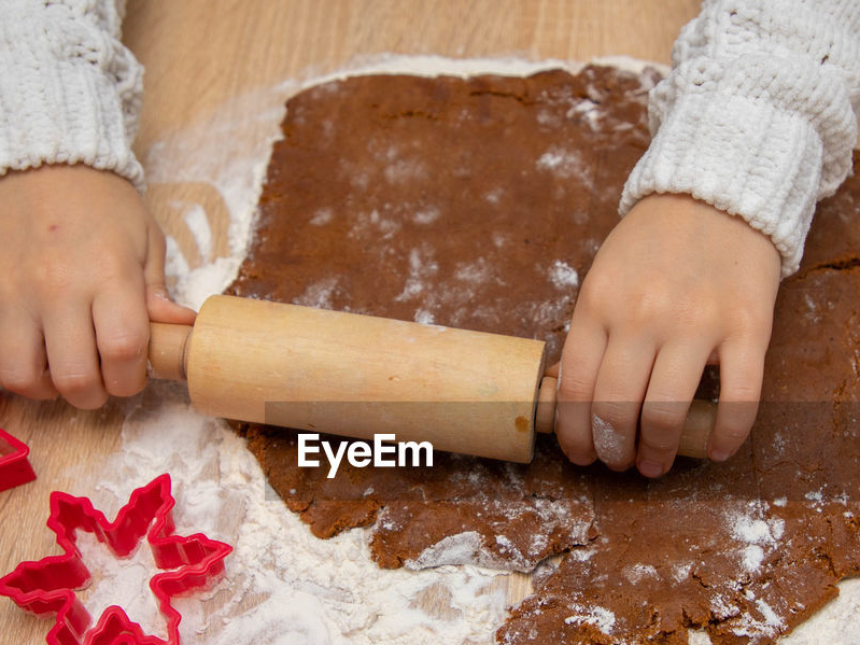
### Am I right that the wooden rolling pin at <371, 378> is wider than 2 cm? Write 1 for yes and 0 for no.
1

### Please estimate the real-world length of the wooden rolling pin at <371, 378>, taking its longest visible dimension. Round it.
20 cm

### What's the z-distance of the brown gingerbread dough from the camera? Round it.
58 cm

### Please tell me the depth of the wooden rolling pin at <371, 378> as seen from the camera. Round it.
52 cm

